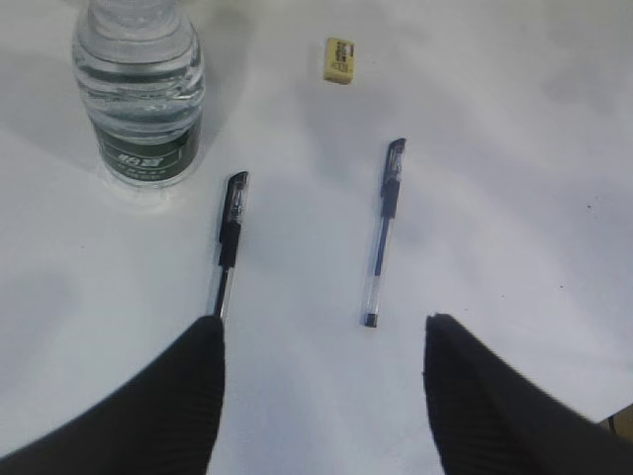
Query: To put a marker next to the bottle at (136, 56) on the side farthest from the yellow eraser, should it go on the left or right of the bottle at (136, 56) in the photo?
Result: Left.
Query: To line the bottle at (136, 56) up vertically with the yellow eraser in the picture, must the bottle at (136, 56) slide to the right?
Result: Yes.
